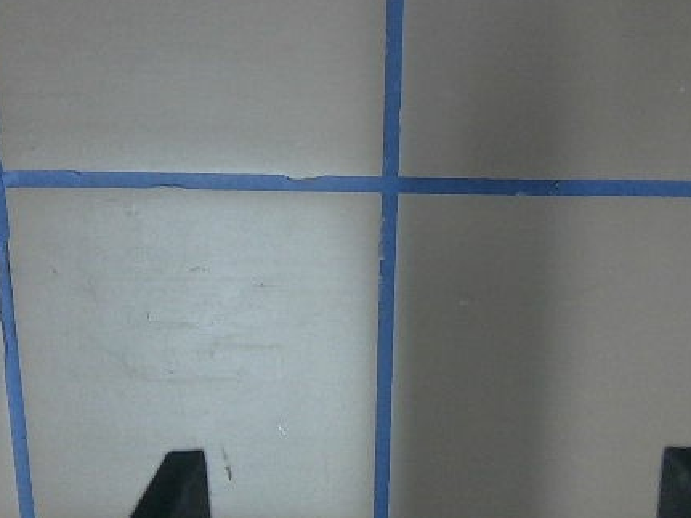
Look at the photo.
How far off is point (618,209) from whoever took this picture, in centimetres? 44.7 cm
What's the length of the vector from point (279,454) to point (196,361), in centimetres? 8.2 cm
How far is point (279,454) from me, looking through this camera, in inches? 19.3 in
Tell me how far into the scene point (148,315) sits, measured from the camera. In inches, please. 18.7 in
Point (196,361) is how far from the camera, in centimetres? 47.9 cm
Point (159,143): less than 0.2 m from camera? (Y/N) N
